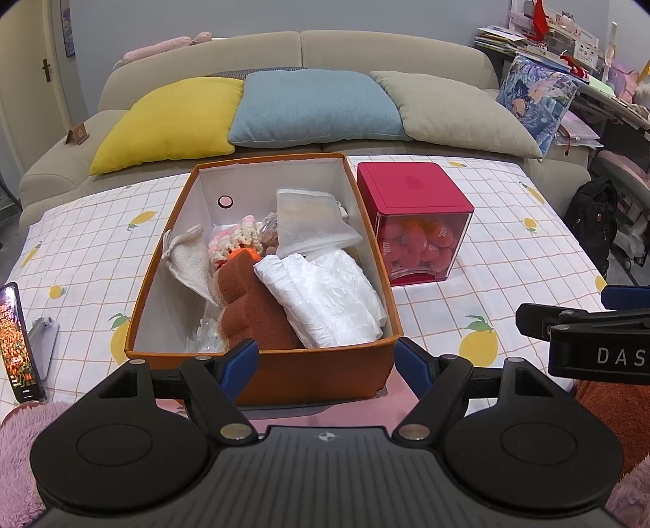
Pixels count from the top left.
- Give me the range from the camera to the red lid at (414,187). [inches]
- 13.1 in.
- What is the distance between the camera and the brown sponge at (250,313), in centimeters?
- 23.2 cm.
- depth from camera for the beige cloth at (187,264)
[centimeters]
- 26.1 cm.
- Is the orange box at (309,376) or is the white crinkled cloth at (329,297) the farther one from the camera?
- The white crinkled cloth.
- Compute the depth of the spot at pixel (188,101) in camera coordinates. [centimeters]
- 65.6 cm.
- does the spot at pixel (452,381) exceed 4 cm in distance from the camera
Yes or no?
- Yes.
